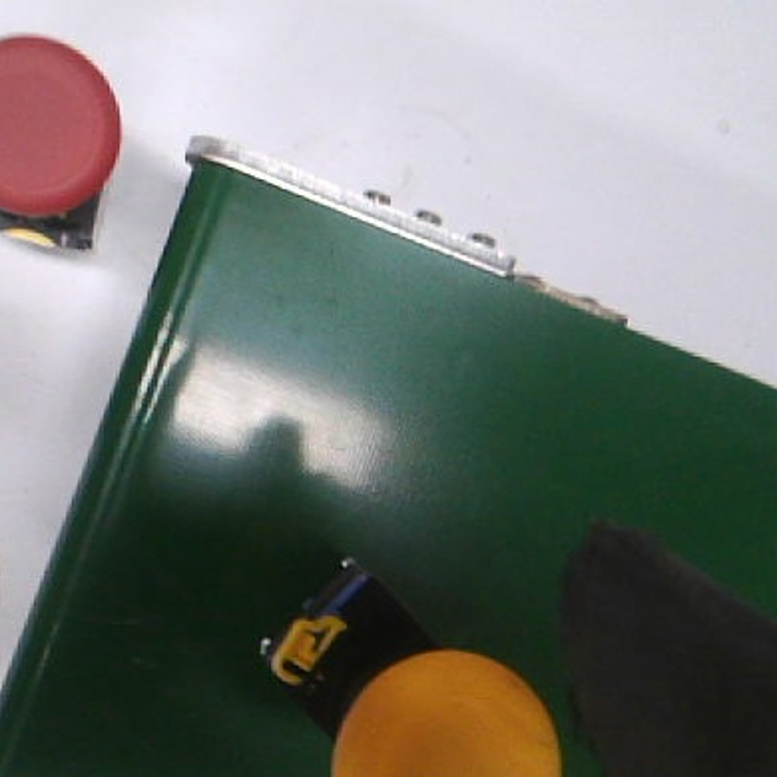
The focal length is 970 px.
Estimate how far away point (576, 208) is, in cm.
31.1
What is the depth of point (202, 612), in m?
0.225
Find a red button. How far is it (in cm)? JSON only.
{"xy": [28, 106], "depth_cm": 21.4}
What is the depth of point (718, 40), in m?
0.317
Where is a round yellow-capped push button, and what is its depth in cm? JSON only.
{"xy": [449, 758], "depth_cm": 16.6}
